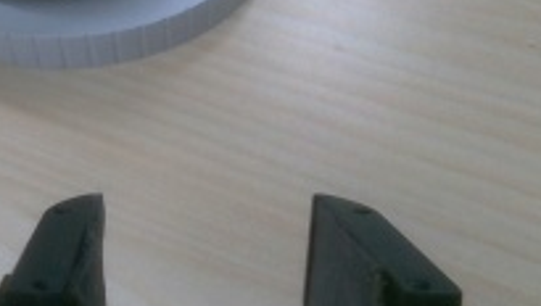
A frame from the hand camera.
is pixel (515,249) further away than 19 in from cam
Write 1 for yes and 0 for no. 0
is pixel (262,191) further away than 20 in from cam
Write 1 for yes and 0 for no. 0
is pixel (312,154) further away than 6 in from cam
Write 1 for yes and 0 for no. 1
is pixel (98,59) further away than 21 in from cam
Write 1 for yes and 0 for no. 0
